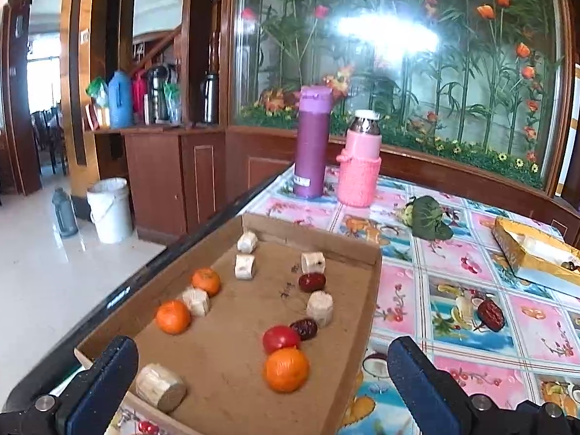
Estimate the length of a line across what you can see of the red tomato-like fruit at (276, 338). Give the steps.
True size ~ 3.1 cm
Edges: (262, 343), (297, 333)
Apparent size = sqrt((297 - 262)**2 + (343 - 333)**2) = 36 px
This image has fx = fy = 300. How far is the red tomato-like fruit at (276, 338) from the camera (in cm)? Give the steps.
Distance from the camera = focal length * true size / apparent size = 300 * 3.1 / 36 = 25.8 cm
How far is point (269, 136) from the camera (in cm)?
142.5
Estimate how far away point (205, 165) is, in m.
1.562
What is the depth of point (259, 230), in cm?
42.5
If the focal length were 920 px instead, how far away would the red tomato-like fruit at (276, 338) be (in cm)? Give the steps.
Distance from the camera = focal length * true size / apparent size = 920 * 3.1 / 36 = 79.2 cm
